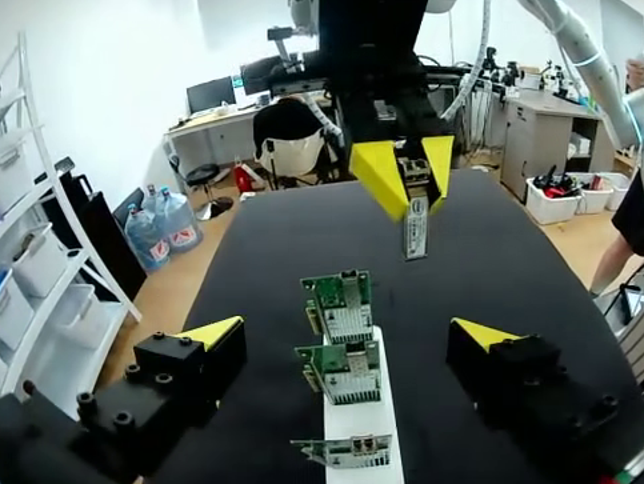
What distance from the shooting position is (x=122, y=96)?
66.31 inches

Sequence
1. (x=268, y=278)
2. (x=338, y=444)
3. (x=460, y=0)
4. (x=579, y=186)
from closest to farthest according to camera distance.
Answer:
1. (x=338, y=444)
2. (x=268, y=278)
3. (x=579, y=186)
4. (x=460, y=0)

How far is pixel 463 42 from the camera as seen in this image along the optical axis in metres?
2.08

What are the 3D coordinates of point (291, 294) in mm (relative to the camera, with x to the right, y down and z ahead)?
(-51, 86, 460)

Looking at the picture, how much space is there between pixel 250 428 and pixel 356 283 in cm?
23.1

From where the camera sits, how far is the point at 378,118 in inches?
5.49

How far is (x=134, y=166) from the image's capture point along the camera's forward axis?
1944 millimetres

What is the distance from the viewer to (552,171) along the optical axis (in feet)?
4.67

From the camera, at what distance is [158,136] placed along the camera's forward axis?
2227 millimetres

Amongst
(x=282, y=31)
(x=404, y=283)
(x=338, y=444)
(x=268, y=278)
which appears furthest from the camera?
(x=268, y=278)

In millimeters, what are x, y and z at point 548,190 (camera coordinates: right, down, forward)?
(1517, -321, 1410)

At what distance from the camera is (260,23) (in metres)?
2.20

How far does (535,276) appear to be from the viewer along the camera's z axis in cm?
37.1

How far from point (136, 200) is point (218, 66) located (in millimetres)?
1728

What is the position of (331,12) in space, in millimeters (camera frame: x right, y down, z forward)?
(2, -131, 122)

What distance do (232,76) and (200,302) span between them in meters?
2.87

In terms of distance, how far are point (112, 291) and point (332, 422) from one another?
1.57 m

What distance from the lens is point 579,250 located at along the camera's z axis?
119.6 centimetres

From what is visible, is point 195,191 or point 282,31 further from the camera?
point 195,191

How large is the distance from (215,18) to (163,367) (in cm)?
339.0

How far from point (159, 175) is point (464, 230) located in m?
2.63

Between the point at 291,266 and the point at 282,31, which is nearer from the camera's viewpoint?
the point at 282,31

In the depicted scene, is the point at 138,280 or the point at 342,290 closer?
the point at 342,290
